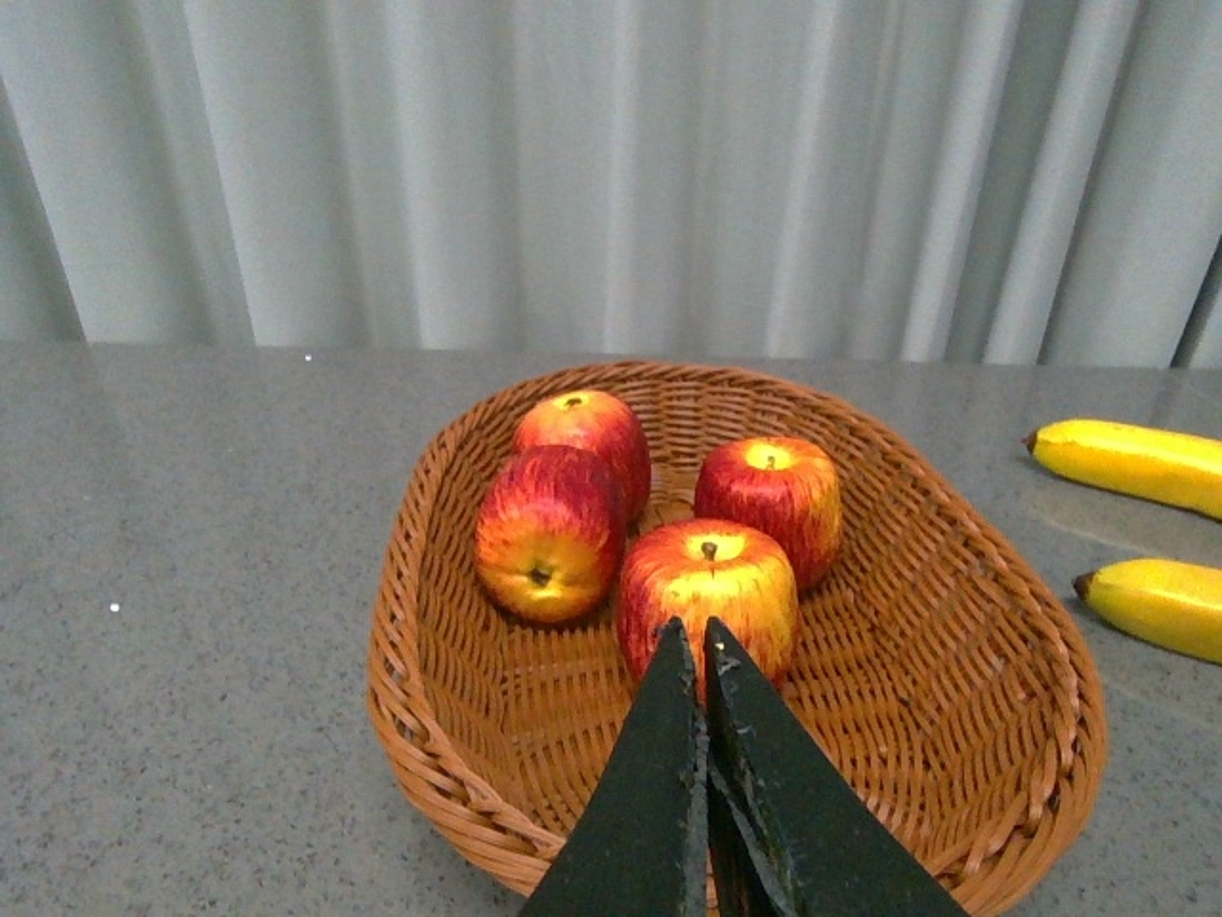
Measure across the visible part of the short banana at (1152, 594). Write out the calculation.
Actual size ≈ 3.8 cm
Endpoints: (1144, 639), (1159, 558)
Size in the image = √((1159 − 1144)² + (639 − 558)²) = 82 px
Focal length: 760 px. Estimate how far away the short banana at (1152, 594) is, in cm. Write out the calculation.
Depth = focal length × actual size / size in the image = 760 × 3.8 / 82 = 35.2 cm
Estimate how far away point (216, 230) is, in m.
0.65
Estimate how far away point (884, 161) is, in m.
0.61
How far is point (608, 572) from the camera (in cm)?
31.7
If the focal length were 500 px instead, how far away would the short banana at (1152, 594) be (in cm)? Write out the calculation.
Depth = focal length × actual size / size in the image = 500 × 3.8 / 82 = 23.2 cm
